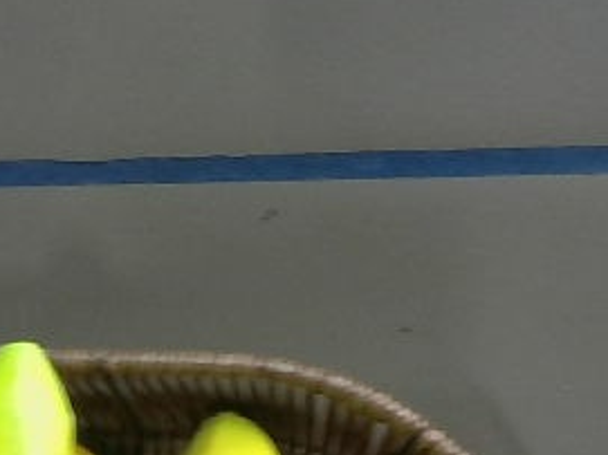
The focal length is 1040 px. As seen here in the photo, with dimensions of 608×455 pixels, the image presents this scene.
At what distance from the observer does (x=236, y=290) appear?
1.282 ft

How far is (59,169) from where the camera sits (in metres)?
0.405

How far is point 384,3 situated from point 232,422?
15.8cm

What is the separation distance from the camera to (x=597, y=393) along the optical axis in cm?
36.4

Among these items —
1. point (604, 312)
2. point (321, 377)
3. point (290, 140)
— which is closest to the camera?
point (321, 377)

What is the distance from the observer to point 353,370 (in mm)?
382

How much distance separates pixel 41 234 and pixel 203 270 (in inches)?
2.51

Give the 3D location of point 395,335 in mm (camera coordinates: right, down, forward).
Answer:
(33, 39, 379)

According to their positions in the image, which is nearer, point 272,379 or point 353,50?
point 272,379

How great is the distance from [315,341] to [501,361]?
68 mm

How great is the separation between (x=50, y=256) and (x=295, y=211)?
0.309 ft

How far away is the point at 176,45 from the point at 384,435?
164 millimetres

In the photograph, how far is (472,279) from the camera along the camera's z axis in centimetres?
37.3

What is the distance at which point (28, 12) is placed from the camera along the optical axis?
408 millimetres

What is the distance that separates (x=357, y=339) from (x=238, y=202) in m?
0.067

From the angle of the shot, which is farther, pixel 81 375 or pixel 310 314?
pixel 310 314

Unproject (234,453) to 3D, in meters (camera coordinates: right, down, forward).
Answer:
(-0.021, 0.070, 0.336)

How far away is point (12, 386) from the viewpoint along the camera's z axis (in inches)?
12.70

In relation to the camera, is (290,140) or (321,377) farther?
(290,140)

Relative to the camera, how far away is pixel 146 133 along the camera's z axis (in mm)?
398

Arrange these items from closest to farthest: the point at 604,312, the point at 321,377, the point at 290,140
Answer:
the point at 321,377
the point at 604,312
the point at 290,140

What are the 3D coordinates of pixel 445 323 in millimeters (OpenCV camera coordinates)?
(51, 35, 375)

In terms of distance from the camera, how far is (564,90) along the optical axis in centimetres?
36.5
